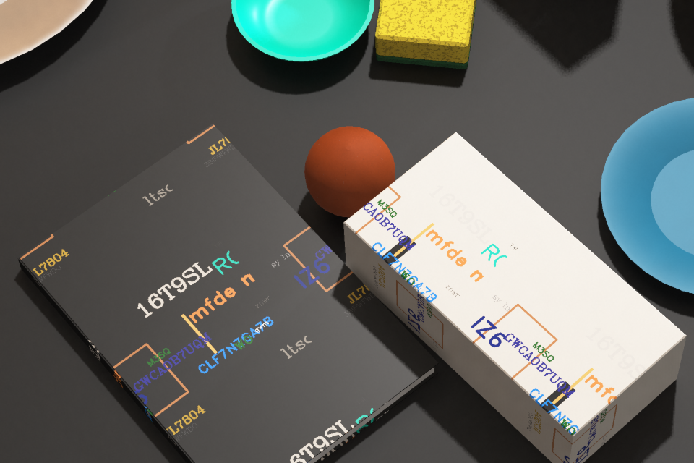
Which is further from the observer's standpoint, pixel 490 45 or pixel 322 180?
pixel 490 45

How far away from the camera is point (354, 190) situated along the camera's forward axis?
1349 millimetres

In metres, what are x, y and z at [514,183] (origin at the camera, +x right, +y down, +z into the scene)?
(0.106, -0.031, 1.400)

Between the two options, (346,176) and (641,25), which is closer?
(346,176)

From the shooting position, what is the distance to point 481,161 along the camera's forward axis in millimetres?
1341

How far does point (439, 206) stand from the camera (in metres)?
1.326

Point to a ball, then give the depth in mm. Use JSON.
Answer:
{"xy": [348, 169], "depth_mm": 1346}

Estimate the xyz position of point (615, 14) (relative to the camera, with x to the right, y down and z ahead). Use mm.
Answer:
(178, -144, 1463)

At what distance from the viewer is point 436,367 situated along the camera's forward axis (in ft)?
4.386

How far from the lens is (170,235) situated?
4.502ft

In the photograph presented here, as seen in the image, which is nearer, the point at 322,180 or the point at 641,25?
the point at 322,180

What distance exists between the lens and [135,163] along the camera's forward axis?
141.6cm

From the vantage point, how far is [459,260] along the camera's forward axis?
130.7 centimetres

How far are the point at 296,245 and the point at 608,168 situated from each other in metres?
0.203

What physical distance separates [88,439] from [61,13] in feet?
0.993

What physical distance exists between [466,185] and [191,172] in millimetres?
182

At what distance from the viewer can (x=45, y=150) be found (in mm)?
1423

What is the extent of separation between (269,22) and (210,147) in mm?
109
